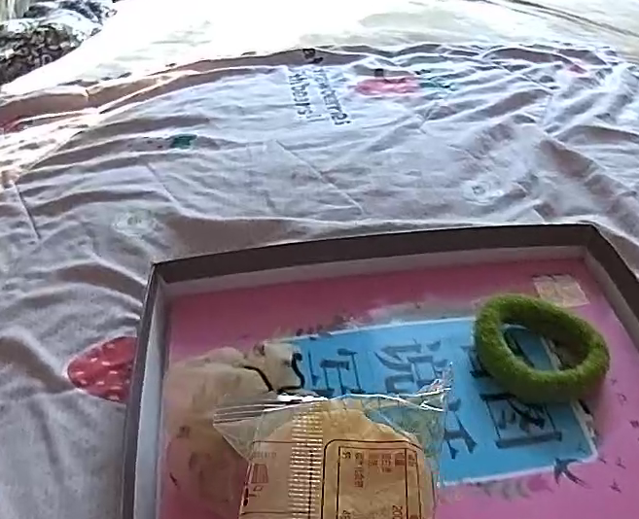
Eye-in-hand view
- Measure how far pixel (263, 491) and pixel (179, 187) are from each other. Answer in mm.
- 428 mm
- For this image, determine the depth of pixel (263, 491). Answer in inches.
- Roughly 4.2 in from the viewpoint.
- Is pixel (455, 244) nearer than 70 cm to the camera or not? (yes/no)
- yes
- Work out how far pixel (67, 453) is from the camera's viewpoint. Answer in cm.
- Somewhere near 30.5 cm.
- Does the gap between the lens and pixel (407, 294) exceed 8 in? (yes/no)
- yes
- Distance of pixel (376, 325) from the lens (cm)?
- Looks like 36.9 cm.
